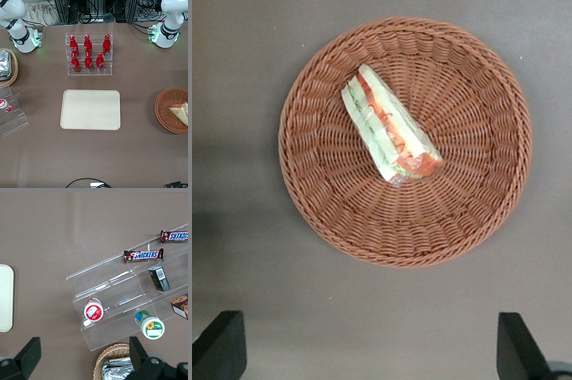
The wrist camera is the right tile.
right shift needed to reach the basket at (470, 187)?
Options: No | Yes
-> Yes
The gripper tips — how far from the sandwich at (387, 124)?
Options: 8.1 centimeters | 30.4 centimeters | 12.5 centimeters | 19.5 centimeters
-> 30.4 centimeters
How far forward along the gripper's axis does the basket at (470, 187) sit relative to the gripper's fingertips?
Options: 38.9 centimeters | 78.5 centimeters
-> 38.9 centimeters
